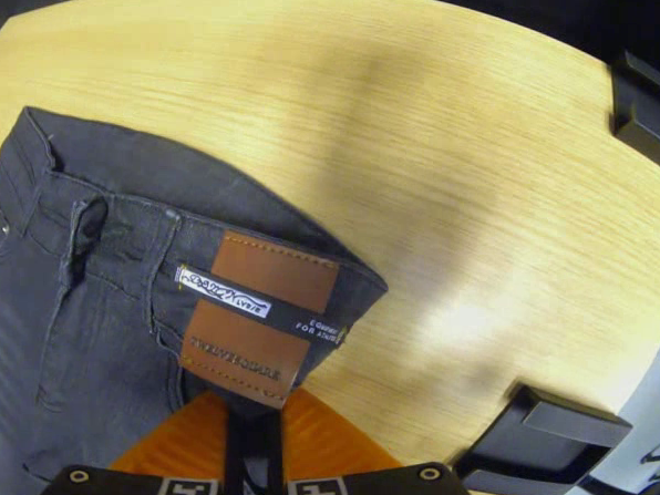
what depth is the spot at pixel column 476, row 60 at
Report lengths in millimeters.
140 millimeters
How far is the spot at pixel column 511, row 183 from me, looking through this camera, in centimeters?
13.3 centimeters
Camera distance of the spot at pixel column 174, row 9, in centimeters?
17.8 centimeters
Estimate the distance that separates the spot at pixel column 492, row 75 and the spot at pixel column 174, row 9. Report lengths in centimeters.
21.0 centimeters
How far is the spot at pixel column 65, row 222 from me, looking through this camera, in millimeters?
158 millimeters
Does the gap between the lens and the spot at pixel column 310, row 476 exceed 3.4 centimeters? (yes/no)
Yes
